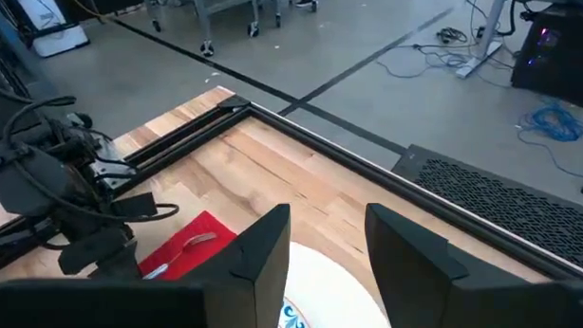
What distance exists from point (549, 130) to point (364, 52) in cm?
151.1

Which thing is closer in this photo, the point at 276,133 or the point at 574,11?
the point at 276,133

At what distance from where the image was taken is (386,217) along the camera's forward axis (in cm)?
9.0

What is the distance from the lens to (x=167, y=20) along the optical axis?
3.793m

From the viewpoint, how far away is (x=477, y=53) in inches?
95.08

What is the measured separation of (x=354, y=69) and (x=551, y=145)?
1.414 metres

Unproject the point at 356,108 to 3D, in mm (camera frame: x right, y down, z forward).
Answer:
(446, -381, 2099)

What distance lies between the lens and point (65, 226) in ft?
1.213

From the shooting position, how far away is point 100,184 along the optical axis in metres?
0.567

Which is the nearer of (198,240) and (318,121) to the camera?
(198,240)

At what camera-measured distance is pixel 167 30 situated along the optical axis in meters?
3.513

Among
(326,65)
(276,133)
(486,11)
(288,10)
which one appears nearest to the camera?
(276,133)

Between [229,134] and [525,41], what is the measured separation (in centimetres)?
222.2

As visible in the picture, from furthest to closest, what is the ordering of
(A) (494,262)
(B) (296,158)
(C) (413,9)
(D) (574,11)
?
(C) (413,9), (D) (574,11), (B) (296,158), (A) (494,262)

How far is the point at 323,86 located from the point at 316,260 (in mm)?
2042

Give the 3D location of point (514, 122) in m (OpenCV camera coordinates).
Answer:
(1.363, -0.253, 1.840)

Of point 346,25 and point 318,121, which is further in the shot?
point 346,25

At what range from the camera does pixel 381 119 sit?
6.514 feet

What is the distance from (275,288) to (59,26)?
4.356 metres

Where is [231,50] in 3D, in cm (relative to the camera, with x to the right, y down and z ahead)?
(-58.0, -109.5, 297.0)

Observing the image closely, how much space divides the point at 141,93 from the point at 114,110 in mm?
265

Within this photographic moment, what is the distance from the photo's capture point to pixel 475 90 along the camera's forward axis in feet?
6.959

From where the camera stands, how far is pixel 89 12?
3.672 metres
